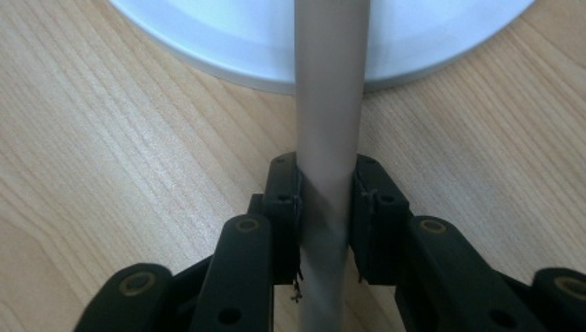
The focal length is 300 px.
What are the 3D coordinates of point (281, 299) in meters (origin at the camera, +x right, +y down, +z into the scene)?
(-0.003, 0.041, 0.092)

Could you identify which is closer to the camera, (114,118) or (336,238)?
(336,238)

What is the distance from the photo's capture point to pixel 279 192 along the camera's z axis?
0.077m

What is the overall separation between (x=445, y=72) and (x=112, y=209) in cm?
13.5

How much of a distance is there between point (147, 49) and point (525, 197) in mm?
153

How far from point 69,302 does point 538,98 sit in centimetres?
19.1

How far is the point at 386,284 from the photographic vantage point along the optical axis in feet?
0.256

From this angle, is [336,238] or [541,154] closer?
[336,238]

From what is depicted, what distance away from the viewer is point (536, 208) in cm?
11.2

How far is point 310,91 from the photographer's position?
72 mm

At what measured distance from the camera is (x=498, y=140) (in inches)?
4.44

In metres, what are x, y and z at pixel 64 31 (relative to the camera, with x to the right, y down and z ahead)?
(-0.087, -0.051, 0.113)

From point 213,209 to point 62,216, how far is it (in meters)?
0.056

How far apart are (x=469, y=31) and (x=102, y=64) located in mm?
134

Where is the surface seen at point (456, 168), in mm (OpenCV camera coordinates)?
(62, 1, 112)

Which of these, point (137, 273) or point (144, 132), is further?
point (144, 132)

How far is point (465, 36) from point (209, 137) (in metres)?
0.098

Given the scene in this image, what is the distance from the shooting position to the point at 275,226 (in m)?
0.074

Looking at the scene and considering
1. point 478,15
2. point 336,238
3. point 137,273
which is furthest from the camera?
point 478,15

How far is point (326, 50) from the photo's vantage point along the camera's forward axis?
67 millimetres

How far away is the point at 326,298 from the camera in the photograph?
88 mm

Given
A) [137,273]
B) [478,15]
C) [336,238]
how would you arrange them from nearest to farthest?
[137,273] → [336,238] → [478,15]

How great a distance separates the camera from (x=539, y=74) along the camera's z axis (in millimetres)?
114
